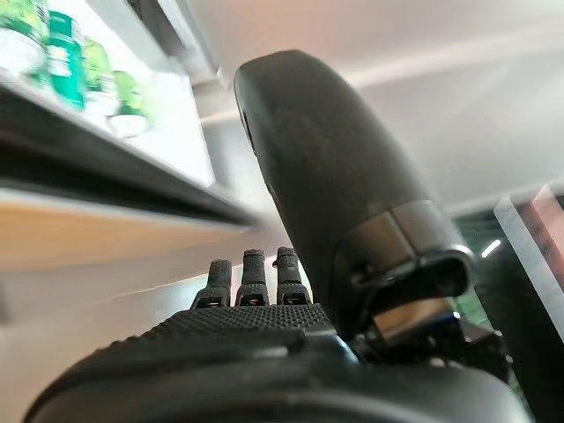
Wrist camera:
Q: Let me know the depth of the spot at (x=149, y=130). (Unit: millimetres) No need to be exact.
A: Looks like 666 millimetres.
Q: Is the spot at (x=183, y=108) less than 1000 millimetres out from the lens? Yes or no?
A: yes
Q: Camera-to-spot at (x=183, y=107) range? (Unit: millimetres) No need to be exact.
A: 659 millimetres, roughly.
